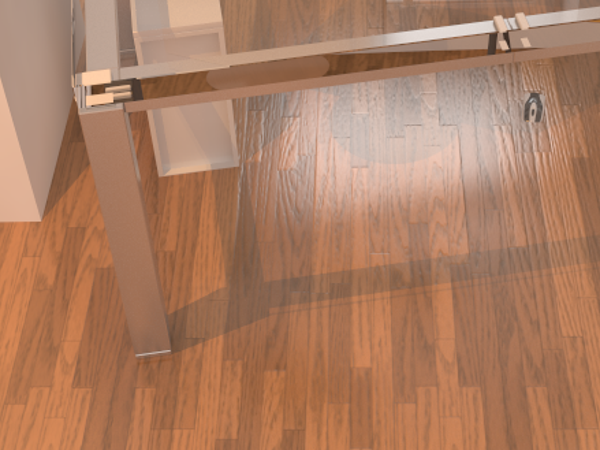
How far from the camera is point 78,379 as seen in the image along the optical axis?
254 cm

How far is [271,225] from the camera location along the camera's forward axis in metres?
2.83

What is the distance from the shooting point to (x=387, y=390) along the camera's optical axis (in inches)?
97.9

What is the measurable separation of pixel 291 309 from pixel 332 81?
26.8 inches

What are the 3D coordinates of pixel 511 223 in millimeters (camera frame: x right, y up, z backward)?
(488, 4, -2792)

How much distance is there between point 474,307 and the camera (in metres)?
2.63

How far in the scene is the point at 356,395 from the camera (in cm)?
248

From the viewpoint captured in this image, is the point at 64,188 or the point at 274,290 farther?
the point at 64,188

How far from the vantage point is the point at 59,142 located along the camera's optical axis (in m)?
3.04

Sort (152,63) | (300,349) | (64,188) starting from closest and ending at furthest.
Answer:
(152,63)
(300,349)
(64,188)

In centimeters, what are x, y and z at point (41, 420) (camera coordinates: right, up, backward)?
(-52, -40, -248)

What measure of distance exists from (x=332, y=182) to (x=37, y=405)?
88 centimetres

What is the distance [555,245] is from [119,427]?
105 cm

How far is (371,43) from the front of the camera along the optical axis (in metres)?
2.07

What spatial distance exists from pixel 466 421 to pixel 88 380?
0.78 meters

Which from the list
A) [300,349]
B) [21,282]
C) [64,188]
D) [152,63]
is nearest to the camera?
[152,63]

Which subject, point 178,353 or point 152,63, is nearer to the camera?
point 152,63

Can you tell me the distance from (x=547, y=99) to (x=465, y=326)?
782 millimetres

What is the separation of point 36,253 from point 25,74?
0.41m

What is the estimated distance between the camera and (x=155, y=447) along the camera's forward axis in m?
2.42

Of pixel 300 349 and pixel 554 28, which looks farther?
pixel 300 349

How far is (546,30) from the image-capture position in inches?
82.3

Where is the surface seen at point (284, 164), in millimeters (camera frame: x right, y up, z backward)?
(-37, 148, -2965)
